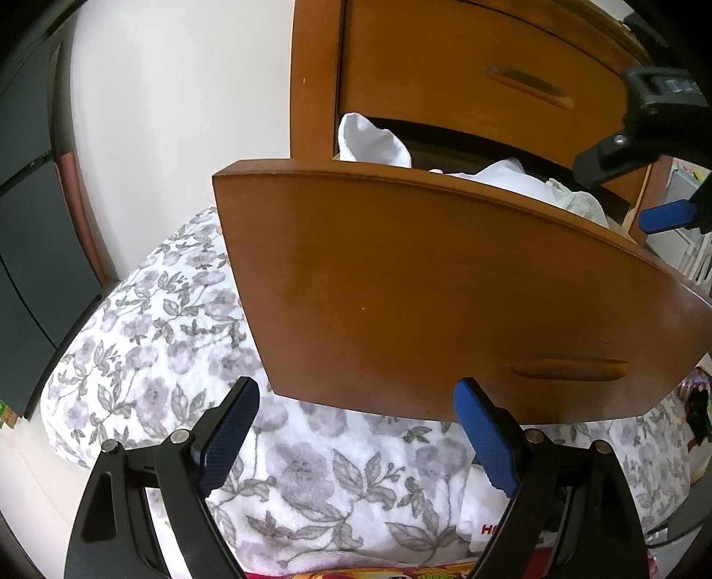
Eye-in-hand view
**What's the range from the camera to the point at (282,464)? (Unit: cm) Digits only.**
23.9

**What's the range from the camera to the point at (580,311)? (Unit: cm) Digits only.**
8.8

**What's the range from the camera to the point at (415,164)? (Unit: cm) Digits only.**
32.1

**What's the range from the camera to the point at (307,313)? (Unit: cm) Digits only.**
11.4

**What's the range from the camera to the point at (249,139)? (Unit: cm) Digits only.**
58.5

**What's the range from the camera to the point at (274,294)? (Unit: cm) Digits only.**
10.9

